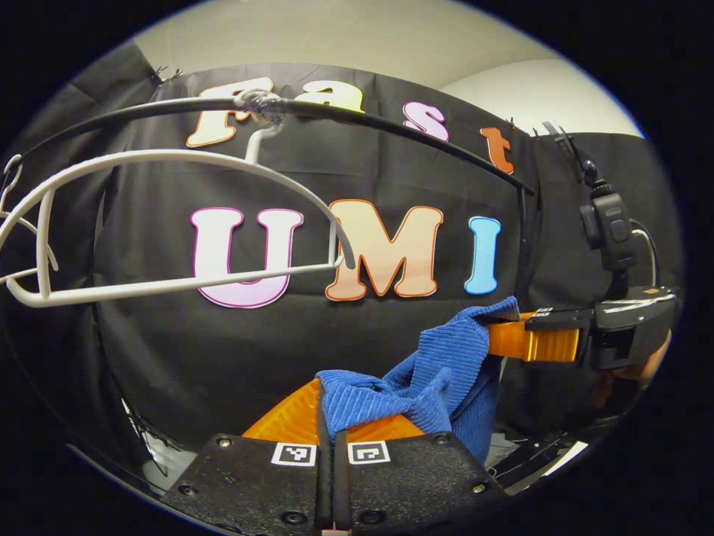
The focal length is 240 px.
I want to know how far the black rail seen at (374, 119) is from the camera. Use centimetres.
Roughly 19.7cm
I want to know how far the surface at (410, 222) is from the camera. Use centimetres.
Roughly 67.1cm
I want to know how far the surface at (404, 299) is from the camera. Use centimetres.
Roughly 68.5cm
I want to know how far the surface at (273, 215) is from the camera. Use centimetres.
Roughly 61.0cm
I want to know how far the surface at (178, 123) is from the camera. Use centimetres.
Roughly 48.2cm
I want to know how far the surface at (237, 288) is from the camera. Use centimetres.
Roughly 56.4cm
